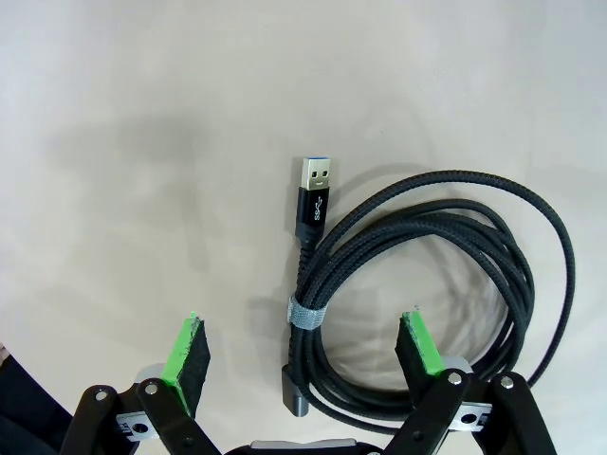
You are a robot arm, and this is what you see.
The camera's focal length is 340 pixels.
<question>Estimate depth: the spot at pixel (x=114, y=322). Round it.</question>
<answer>about 17 centimetres</answer>
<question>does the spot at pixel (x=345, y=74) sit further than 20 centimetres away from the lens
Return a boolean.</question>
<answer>false</answer>
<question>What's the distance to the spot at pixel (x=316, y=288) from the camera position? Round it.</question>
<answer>about 14 centimetres</answer>
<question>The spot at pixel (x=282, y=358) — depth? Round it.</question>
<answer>about 18 centimetres</answer>
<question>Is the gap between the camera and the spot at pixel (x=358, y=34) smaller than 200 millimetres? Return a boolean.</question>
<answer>true</answer>
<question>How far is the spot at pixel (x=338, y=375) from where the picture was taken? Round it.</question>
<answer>about 17 centimetres</answer>
